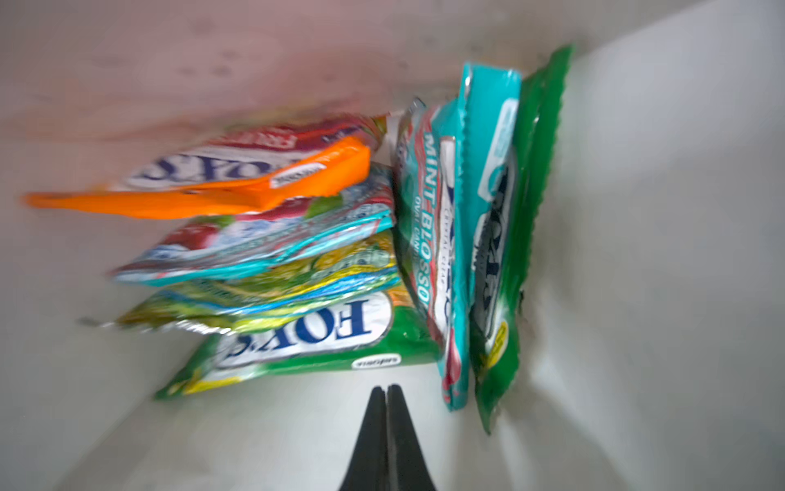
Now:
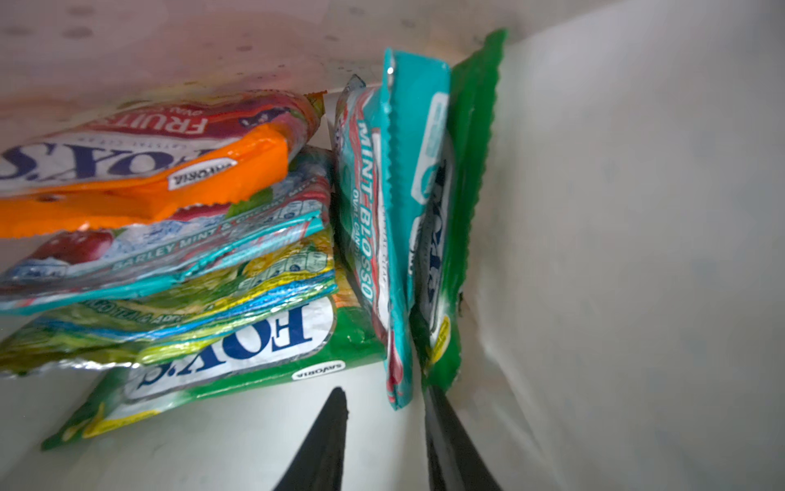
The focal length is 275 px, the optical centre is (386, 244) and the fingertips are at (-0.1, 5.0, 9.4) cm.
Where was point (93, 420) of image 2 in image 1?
[191, 380]
